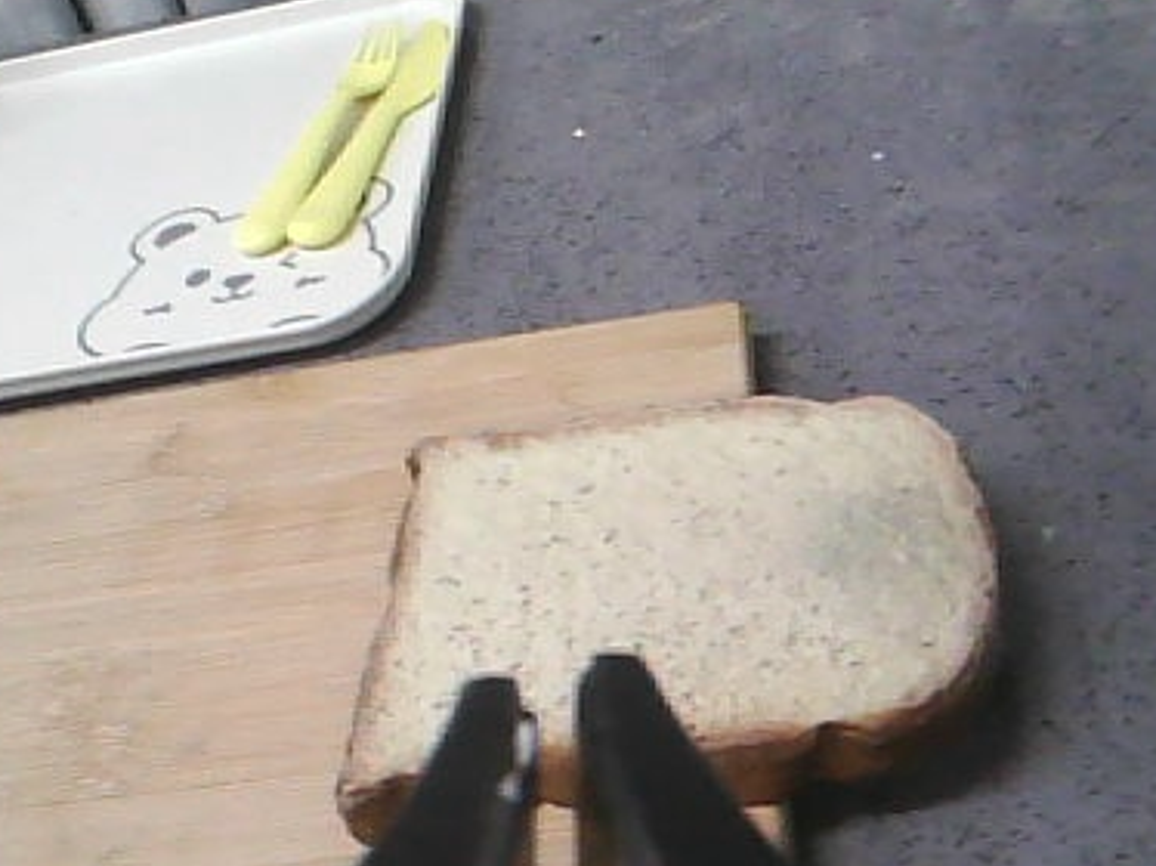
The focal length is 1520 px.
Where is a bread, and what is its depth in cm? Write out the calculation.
Location: (783, 552)
Edges: (376, 637), (994, 579)
Span in pixels = sqrt((994 - 376)**2 + (637 - 579)**2) = 621 px
True span ~ 13.3 cm
Distance = focal length * true span / span in pixels = 1520 * 13.3 / 621 = 32.6 cm
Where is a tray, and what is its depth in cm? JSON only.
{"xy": [35, 252], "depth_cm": 58.9}
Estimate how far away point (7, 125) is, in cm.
68.9
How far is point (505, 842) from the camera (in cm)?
8.6
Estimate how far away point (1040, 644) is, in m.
0.334
